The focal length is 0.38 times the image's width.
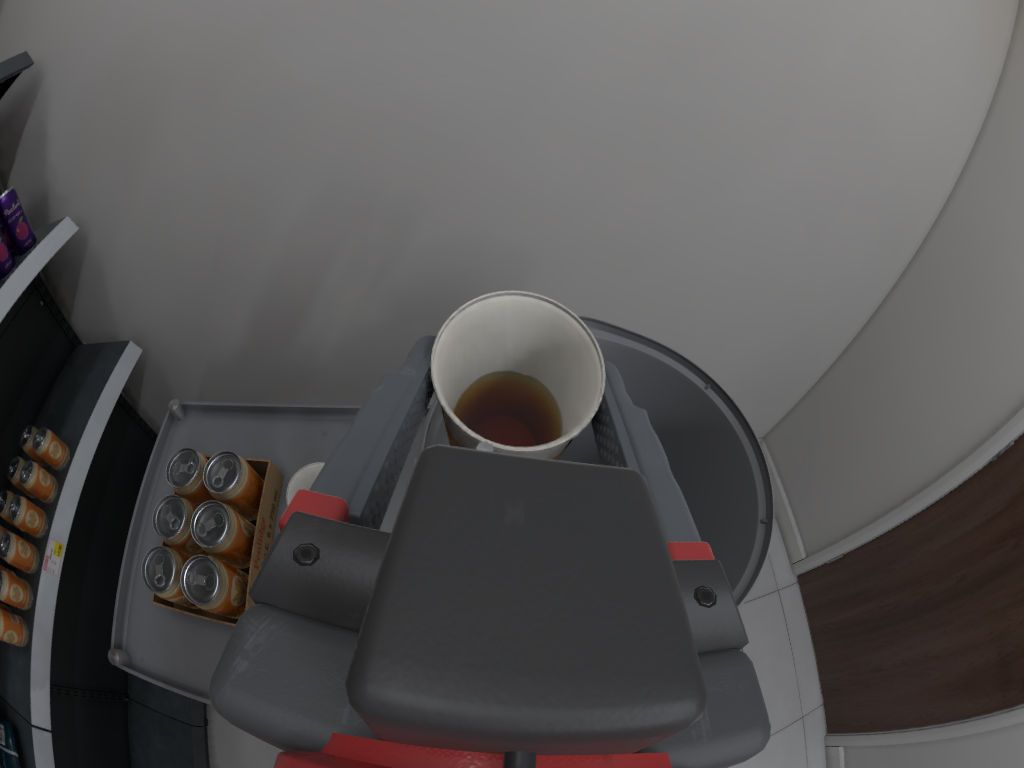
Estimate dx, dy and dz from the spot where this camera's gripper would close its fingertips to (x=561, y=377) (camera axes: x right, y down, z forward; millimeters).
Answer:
(21, 5, 9)

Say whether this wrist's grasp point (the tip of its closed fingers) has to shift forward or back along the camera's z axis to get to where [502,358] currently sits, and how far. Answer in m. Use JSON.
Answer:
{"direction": "forward", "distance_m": 0.020}

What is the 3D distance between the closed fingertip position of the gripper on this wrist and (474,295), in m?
0.698

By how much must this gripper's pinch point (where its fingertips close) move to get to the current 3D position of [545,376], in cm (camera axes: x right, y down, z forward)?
(1.4, 0.4, 1.9)

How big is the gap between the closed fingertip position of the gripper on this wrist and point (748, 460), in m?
0.248

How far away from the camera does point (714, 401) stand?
1.077 ft

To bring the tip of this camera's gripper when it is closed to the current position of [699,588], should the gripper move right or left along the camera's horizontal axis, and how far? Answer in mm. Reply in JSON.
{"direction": "right", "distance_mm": 31}

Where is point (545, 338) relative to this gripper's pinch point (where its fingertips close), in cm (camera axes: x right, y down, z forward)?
(1.3, -1.2, 0.7)

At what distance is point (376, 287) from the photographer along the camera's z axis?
2.587 ft

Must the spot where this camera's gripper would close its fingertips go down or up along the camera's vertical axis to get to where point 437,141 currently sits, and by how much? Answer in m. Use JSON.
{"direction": "up", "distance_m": 0.396}

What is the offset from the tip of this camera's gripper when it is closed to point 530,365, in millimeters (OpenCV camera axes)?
(7, -1, 21)

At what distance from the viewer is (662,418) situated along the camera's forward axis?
15.12 inches

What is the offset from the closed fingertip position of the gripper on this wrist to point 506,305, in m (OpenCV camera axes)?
(-0.004, -0.026, -0.002)

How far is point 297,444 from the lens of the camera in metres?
0.517

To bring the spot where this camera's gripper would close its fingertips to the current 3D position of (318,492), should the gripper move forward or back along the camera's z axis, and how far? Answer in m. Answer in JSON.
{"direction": "back", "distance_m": 0.091}

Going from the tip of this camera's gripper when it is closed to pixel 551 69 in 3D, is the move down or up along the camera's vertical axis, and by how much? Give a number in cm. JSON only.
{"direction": "up", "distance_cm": 48.4}

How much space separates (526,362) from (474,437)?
7.7cm

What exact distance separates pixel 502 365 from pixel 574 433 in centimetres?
7.7

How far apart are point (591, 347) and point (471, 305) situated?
52 millimetres

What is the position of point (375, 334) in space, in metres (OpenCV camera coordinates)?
(-0.326, -0.118, 0.895)
